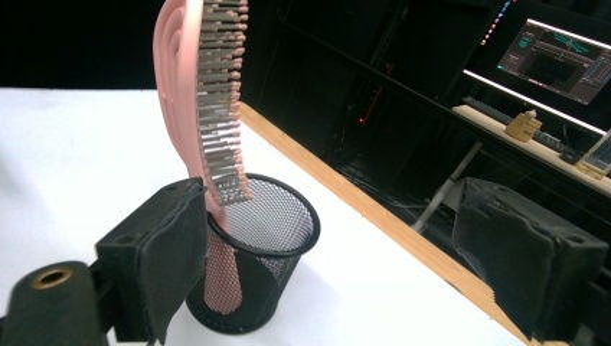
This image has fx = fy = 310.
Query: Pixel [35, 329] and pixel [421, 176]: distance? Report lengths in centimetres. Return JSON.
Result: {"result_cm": 210.8}
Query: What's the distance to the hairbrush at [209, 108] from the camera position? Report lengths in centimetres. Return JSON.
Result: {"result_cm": 14.9}
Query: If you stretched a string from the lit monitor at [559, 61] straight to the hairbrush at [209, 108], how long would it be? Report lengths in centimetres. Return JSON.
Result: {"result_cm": 157.9}
